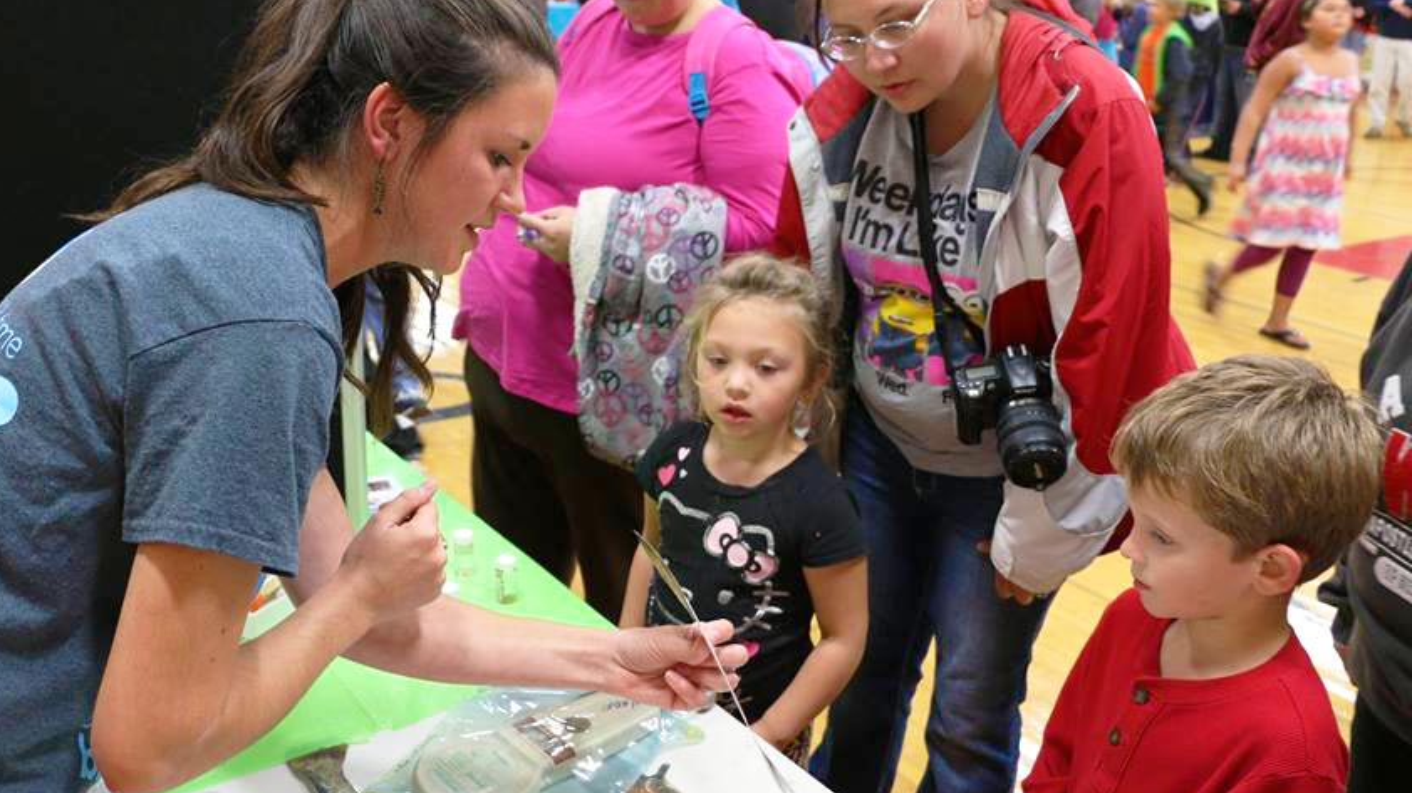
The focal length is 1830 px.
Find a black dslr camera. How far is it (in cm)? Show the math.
Location: (1013, 414)
Opposite edges: (985, 361), (1052, 483)
Apparent size = √((1052 - 985)² + (483 - 361)²) = 139 px
Actual size ≈ 15.5 cm
Distance = focal length · actual size / apparent size = 1830 · 15.5 / 139 = 204.1 cm
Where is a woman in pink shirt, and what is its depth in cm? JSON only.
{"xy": [624, 155], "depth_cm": 249.0}
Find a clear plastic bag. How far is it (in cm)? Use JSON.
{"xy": [530, 773], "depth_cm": 176.7}
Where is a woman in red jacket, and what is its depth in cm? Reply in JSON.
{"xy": [1000, 316], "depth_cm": 207.2}
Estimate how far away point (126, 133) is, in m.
2.12
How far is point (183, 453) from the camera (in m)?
1.38
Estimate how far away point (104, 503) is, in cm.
144.3
